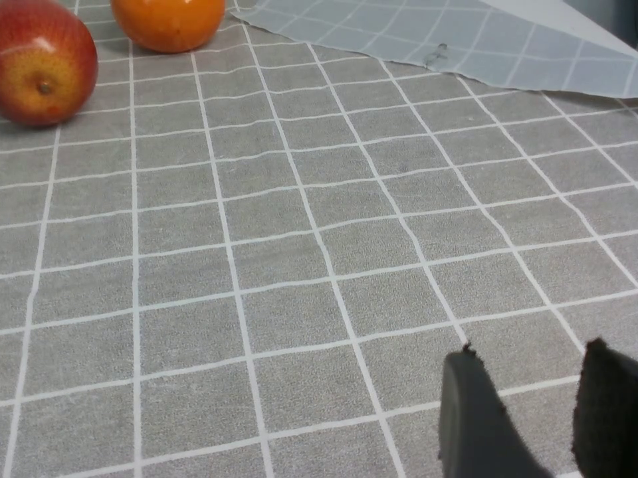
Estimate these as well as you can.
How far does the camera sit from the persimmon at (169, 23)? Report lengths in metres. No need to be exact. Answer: Close to 0.45 m.
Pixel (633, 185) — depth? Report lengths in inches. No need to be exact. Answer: Approximately 14 in.
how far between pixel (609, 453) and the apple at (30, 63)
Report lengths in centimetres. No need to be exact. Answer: Straight line: 36 cm.
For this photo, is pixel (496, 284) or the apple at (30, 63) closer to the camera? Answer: Pixel (496, 284) is nearer.
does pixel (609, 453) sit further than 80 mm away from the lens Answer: Yep
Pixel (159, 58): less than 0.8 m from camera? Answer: Yep
